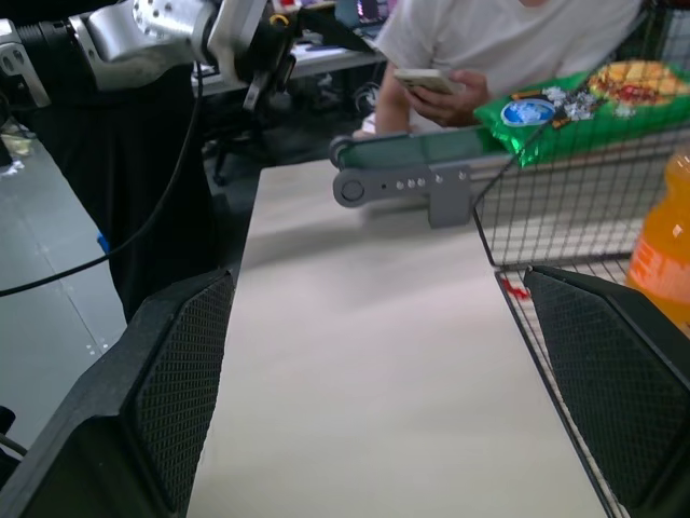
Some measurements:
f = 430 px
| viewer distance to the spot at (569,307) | 8 cm |
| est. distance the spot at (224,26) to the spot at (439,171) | 23 cm |
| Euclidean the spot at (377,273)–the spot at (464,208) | 12 cm |
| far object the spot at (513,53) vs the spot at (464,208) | the spot at (513,53) |
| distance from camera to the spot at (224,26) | 32 cm |
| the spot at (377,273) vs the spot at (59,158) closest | the spot at (377,273) |
